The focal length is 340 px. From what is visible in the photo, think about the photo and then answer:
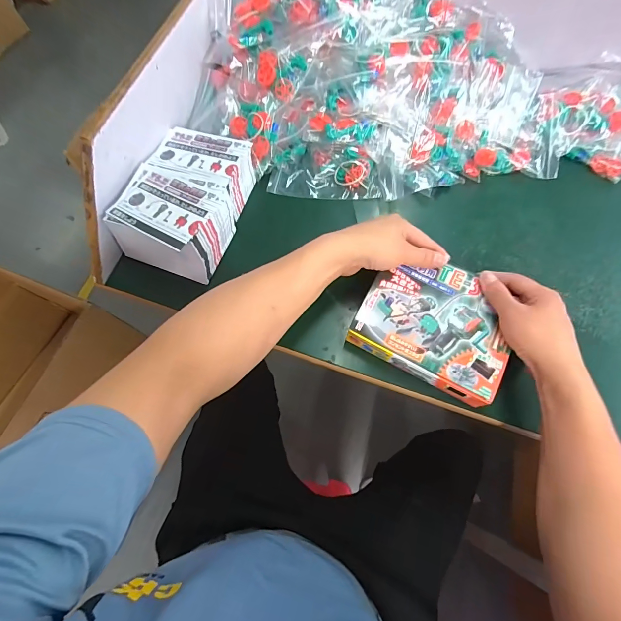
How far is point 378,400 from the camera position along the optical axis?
1149 mm

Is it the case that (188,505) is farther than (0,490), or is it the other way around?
(188,505)

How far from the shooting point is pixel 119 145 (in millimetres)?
425

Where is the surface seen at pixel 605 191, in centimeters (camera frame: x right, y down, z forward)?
(43.4, -17.5, 50.7)

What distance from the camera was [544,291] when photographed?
0.372 metres

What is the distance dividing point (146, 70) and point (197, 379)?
0.407 metres

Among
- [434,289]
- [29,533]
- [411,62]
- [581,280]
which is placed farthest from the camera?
[411,62]

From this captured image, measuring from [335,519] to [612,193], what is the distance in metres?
0.667

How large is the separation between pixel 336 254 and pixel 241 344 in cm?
13.9

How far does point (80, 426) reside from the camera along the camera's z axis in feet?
0.714

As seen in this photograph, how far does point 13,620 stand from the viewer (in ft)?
0.494

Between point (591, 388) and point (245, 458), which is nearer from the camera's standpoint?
point (591, 388)

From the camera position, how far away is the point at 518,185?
1.667ft

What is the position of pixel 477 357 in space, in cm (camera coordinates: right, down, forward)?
(18.4, 5.1, 37.8)

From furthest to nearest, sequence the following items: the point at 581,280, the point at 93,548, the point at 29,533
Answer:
the point at 581,280, the point at 93,548, the point at 29,533

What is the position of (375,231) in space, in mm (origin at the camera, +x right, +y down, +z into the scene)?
(74, -90, 396)

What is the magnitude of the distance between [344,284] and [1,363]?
0.951 m

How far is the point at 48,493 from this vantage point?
0.190m

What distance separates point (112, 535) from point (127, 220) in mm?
329

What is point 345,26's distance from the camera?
1.665ft

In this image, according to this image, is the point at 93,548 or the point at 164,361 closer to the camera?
the point at 93,548

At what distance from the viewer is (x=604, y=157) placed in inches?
20.09

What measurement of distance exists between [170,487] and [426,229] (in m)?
0.585
